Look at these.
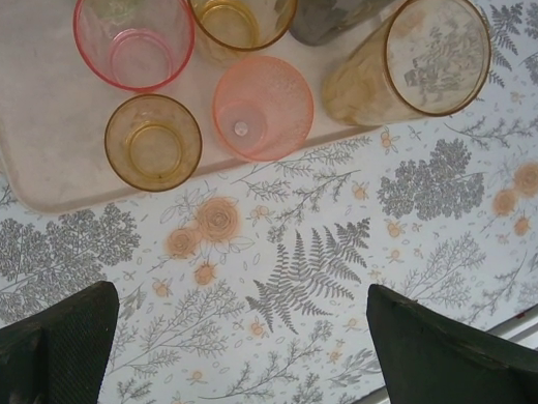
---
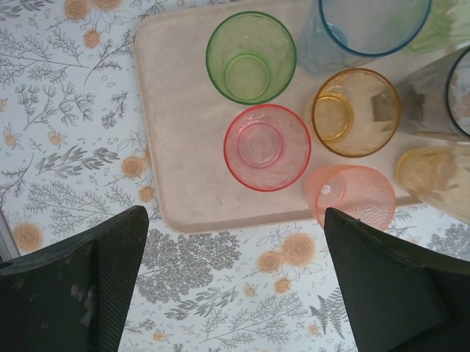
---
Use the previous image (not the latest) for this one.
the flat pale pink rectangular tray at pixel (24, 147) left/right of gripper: left
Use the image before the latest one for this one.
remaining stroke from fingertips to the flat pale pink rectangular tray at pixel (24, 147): 21 centimetres
